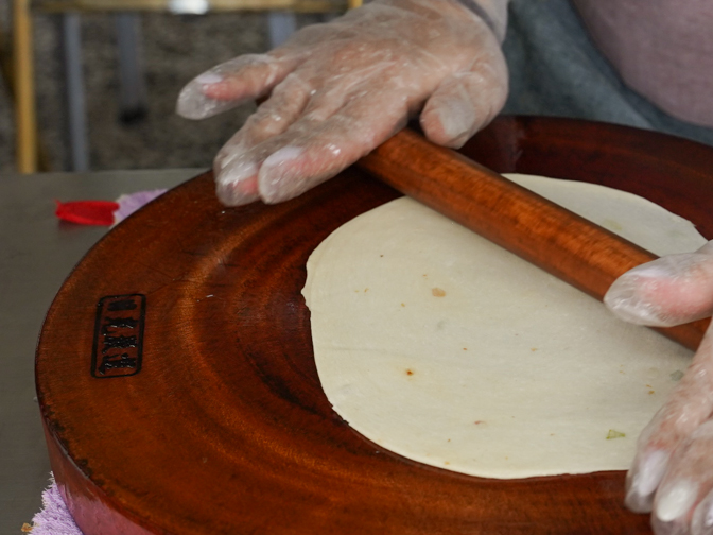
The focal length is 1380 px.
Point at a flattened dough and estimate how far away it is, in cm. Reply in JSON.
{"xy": [487, 341], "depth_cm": 60.2}
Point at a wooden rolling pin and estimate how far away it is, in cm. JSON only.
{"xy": [511, 218], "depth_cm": 63.7}
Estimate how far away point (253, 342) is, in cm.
60.0
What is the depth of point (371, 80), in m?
0.727
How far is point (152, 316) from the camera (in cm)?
61.2
